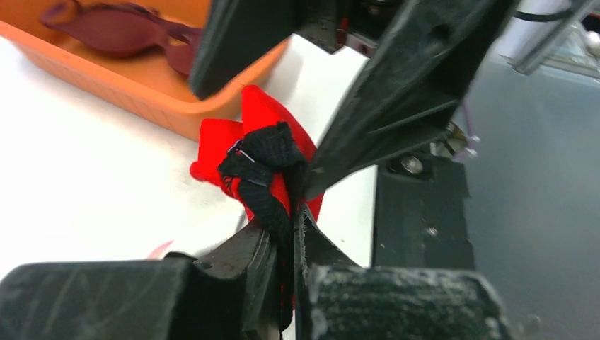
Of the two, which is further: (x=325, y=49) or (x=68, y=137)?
(x=68, y=137)

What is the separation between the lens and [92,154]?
405 mm

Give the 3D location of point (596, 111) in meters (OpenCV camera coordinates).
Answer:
(0.611, -0.127, 0.620)

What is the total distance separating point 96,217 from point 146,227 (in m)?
0.060

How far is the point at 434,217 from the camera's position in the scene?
1.393 ft

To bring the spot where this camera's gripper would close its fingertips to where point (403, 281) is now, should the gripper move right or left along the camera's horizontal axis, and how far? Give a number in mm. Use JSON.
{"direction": "right", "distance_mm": 16}

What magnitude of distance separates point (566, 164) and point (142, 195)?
677 millimetres

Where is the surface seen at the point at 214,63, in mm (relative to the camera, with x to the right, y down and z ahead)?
(-45, -60, 165)

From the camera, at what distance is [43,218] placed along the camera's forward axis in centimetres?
35.1

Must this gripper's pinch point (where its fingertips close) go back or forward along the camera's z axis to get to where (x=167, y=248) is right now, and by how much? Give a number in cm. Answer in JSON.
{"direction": "forward", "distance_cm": 20.4}

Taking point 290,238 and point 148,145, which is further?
point 148,145

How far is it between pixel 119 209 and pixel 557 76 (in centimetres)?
88.4

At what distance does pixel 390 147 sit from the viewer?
14.9cm

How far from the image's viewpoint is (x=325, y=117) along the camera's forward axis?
500mm

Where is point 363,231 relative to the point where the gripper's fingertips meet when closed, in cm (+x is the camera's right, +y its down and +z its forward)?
(9.0, 5.8, 25.2)

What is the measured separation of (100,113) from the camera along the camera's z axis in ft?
1.446

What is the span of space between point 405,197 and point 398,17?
0.362 meters

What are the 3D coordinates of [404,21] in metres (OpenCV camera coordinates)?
(0.036, -0.051, 0.102)

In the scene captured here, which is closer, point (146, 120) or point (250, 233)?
point (250, 233)

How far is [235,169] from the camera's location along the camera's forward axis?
0.104 m

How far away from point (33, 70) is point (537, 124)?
86.7 centimetres

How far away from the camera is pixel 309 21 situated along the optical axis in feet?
0.594

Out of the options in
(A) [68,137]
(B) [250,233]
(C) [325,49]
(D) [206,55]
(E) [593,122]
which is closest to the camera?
(B) [250,233]

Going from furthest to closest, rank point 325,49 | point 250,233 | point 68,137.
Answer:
point 68,137 > point 325,49 > point 250,233

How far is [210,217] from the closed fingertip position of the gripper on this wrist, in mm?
256

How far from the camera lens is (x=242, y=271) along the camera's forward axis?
0.221 ft

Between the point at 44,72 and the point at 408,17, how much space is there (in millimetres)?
572
